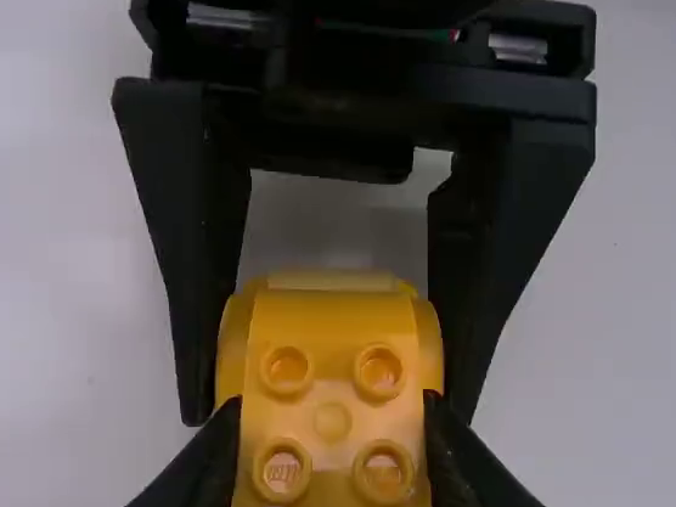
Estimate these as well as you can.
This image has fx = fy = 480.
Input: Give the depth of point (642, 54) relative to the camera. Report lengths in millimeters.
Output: 224 mm
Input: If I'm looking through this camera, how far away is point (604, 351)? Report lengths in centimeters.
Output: 14.9 cm
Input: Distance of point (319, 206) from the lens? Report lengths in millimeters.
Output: 168 mm
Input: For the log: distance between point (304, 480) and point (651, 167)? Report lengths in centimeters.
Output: 18.5 cm
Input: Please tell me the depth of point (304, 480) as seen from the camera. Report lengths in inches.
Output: 3.0 in
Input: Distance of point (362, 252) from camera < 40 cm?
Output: yes
